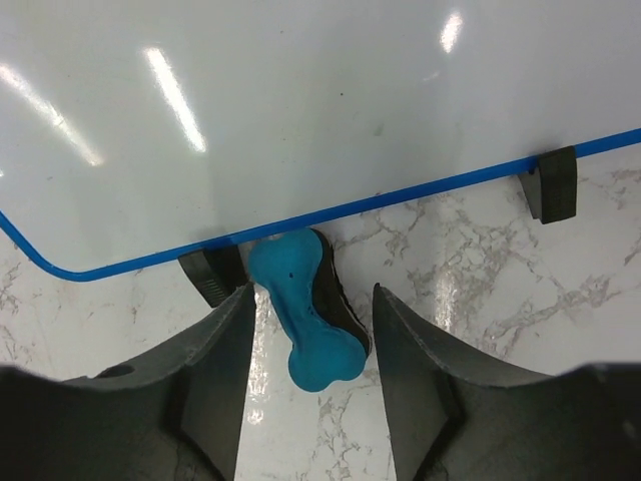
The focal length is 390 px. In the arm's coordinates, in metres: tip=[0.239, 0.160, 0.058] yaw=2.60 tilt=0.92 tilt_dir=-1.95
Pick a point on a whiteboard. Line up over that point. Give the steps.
Whiteboard: at (170, 125)
Spot straight below the gripper: (329, 289)
Offset right in the image ≈ -0.090 m
Offset up in the image ≈ 0.087 m
Image right, in the arm's axes = (cos(yaw), sin(yaw)) = (cos(2.60), sin(2.60)) = (-0.857, 0.516)
Image up, in the arm's axes = (-sin(yaw), cos(yaw)) = (-0.516, -0.857)
Move = offset right × image right + offset up × image up = -0.090 × (-0.857, 0.516) + 0.087 × (-0.516, -0.857) = (0.032, -0.121) m
Target = tip + move = (0.239, 0.160) + (0.032, -0.121) = (0.271, 0.039) m
Distance to move = √(0.032² + (-0.121)²) = 0.125 m
Lined up before moving (within 0.02 m)? 0.125 ≥ 0.02, so no
